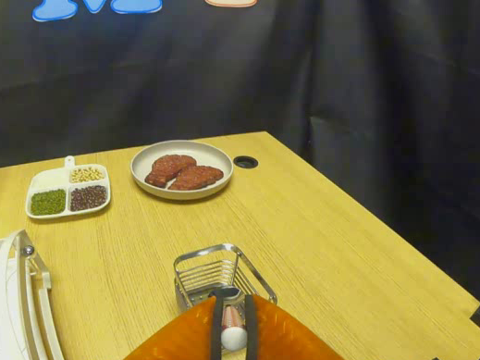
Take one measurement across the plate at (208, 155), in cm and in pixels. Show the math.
Physical span: about 20.2 cm
Edges: (131, 170), (232, 170)
Apparent span = 232 - 131 = 101 px
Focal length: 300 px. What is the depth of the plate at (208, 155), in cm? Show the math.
Depth = focal length * physical span / apparent span = 300 * 20.2 / 101 = 60.0 cm
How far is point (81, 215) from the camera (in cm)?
46.2
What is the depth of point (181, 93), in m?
0.835
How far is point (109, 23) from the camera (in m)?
0.623
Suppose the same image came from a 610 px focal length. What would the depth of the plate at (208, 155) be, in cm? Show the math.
Depth = focal length * physical span / apparent span = 610 * 20.2 / 101 = 122.0 cm
